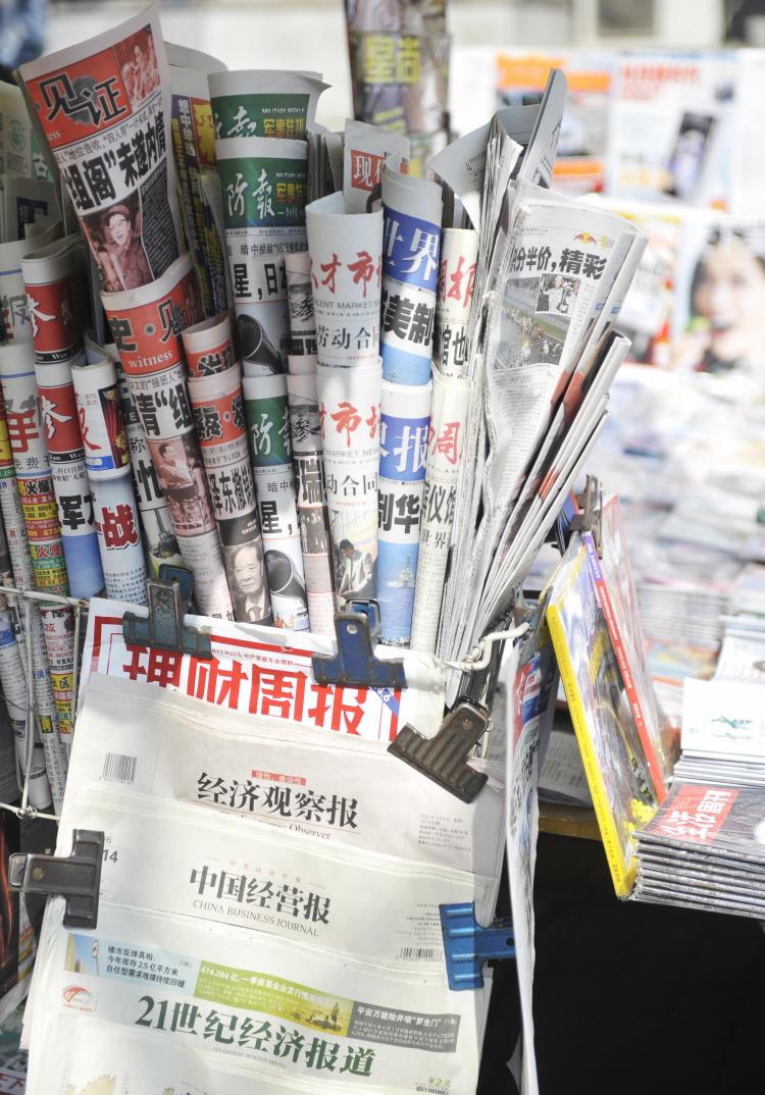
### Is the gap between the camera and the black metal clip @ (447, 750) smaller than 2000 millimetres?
yes

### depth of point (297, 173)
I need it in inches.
42.8 inches

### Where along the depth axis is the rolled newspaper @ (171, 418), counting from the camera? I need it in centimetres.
109.7 centimetres

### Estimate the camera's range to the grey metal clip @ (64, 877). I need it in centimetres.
114.7 centimetres

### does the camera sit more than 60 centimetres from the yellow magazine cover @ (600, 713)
yes

